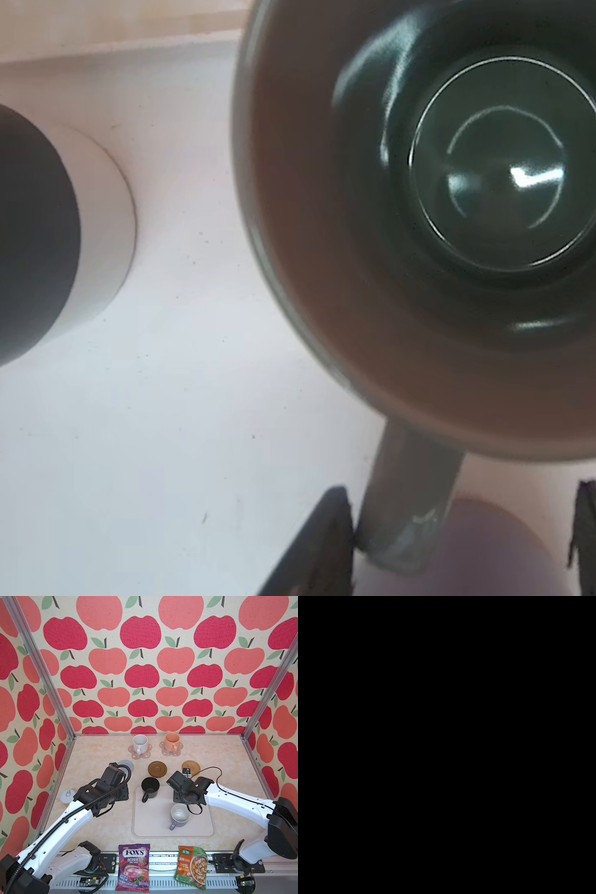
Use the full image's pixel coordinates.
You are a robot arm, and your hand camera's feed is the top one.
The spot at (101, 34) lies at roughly 210 millimetres from the camera.
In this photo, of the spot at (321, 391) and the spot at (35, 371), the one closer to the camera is the spot at (321, 391).
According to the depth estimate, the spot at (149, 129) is 207 millimetres from the camera.
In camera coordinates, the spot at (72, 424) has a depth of 233 millimetres.
